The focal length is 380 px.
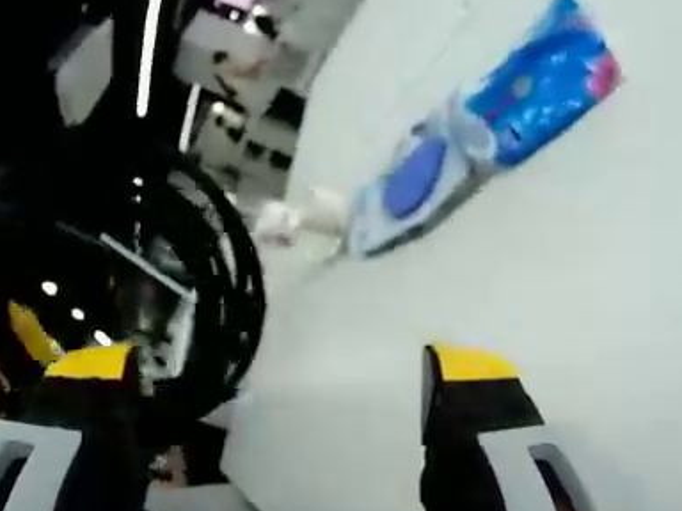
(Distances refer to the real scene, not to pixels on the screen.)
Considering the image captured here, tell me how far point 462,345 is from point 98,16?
12.078 ft

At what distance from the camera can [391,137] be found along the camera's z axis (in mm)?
484

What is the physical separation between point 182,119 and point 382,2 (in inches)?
184.87

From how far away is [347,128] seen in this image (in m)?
0.671

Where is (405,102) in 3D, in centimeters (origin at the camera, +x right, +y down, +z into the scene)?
(9.2, -20.0, 47.0)

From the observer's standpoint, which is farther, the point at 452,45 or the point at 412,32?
the point at 412,32

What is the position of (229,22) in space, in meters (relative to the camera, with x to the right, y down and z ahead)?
(-1.183, -2.599, 3.502)

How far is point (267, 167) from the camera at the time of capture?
471.4cm

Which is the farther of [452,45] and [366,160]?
[366,160]

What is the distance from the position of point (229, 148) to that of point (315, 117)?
4007 millimetres

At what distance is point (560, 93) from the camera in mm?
211

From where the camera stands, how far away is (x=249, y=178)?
4.827 metres

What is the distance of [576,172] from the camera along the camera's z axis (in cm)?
20.3

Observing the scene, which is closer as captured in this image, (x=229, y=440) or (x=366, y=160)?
(x=366, y=160)

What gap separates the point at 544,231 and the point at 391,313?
0.176 meters

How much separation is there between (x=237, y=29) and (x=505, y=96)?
4244 millimetres

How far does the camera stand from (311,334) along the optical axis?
0.524m

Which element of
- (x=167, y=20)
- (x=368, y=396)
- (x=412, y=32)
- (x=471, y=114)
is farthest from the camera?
(x=167, y=20)

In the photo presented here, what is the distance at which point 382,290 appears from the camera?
39.2cm

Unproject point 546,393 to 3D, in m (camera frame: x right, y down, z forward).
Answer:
(0.118, 0.082, 0.182)

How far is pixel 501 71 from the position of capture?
248 millimetres

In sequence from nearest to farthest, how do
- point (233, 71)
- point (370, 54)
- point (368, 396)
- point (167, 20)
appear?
point (368, 396), point (370, 54), point (233, 71), point (167, 20)

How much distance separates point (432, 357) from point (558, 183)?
178 millimetres
